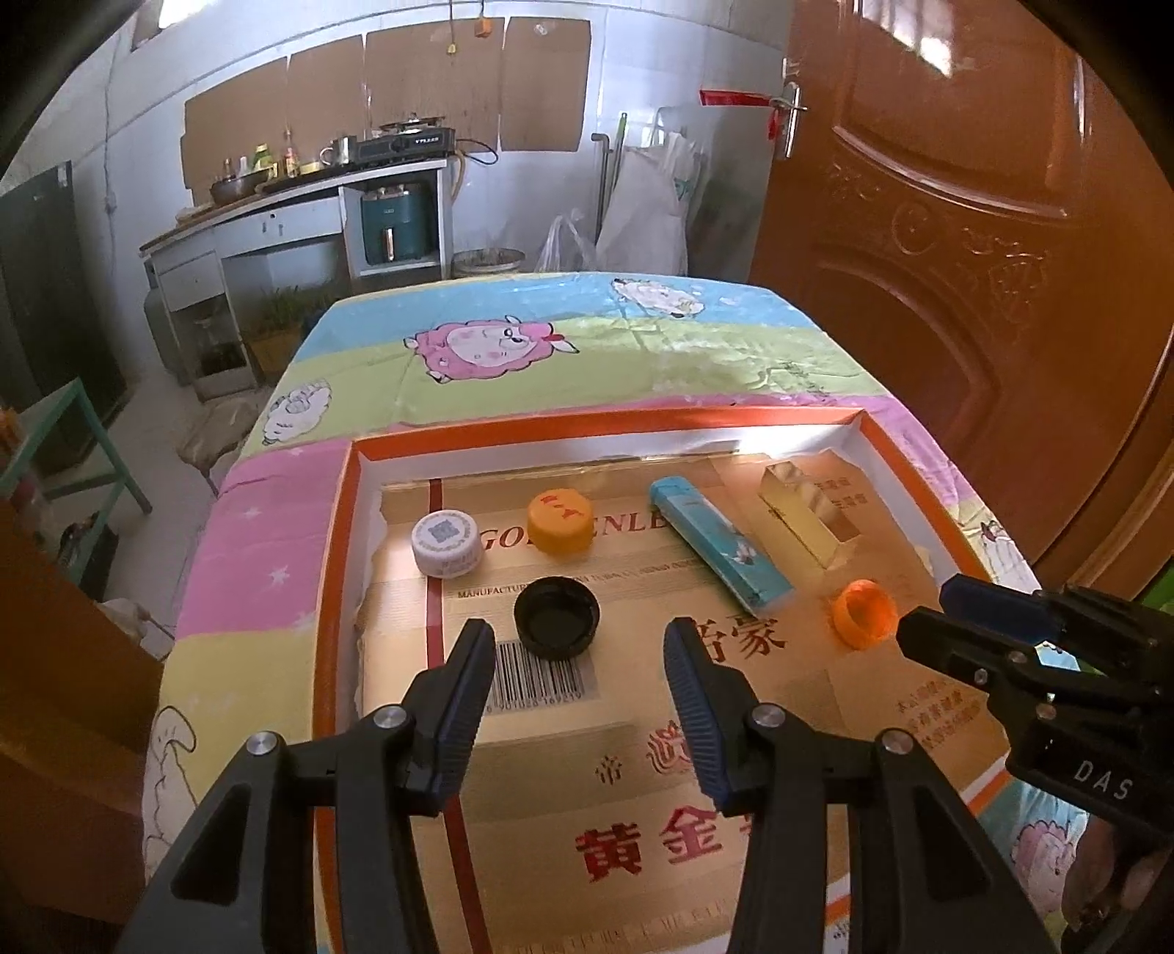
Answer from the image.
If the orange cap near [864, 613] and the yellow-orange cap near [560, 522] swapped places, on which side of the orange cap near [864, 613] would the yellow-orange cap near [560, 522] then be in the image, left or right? right
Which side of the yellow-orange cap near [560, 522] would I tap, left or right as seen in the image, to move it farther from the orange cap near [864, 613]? right
